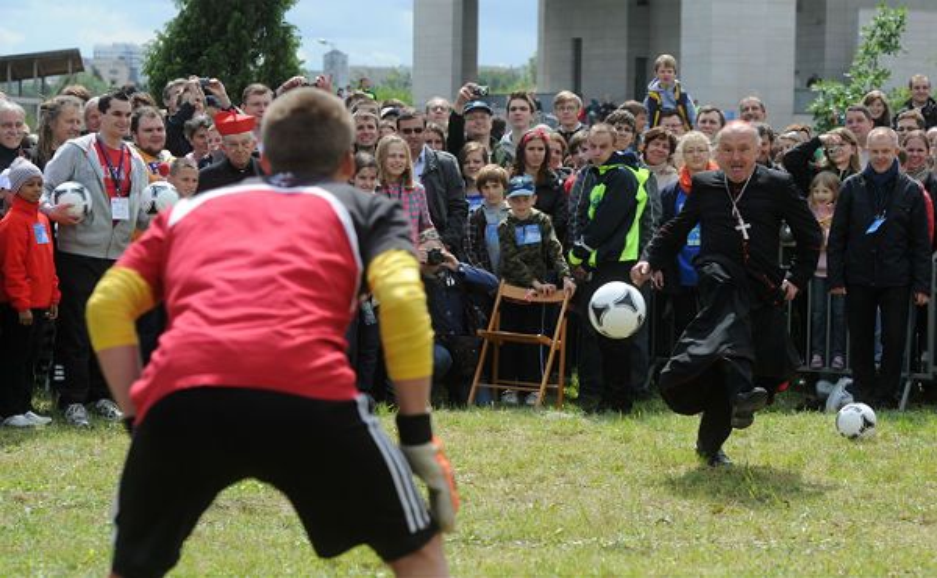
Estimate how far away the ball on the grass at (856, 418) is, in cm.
1046.1
